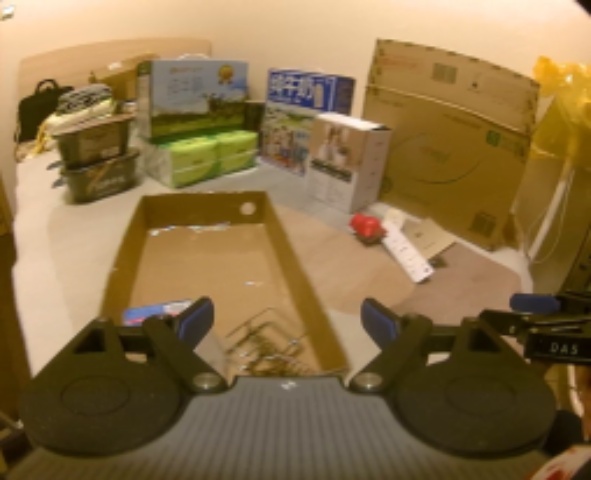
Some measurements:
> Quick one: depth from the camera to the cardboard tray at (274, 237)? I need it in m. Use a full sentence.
Measured from the camera, the cardboard tray at (274, 237) is 0.423 m away.
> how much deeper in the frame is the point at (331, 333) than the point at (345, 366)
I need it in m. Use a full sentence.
The difference in camera distance, the point at (331, 333) minus the point at (345, 366), is 0.031 m.
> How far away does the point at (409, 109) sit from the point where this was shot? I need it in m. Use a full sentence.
Along the camera's viewing axis, the point at (409, 109) is 0.517 m out.
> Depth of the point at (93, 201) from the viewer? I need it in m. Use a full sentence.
The point at (93, 201) lies at roughly 0.499 m from the camera.
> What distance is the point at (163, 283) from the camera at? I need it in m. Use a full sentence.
The z-distance from the camera to the point at (163, 283) is 0.333 m.
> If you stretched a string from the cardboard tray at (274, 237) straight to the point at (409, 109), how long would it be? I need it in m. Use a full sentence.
The cardboard tray at (274, 237) and the point at (409, 109) are 0.407 m apart.
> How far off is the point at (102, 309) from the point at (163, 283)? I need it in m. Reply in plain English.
Straight-line distance, the point at (163, 283) to the point at (102, 309): 0.125 m.
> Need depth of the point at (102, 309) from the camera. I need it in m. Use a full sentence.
Seen from the camera, the point at (102, 309) lies at a depth of 0.209 m.
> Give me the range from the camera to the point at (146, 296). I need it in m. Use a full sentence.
Looking through the camera, the point at (146, 296) is about 0.308 m away.
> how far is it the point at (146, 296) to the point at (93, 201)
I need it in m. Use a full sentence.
Between the point at (146, 296) and the point at (93, 201), the distance is 0.351 m.
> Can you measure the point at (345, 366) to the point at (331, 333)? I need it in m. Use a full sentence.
Taking depth into account, the point at (345, 366) and the point at (331, 333) are 0.037 m apart.
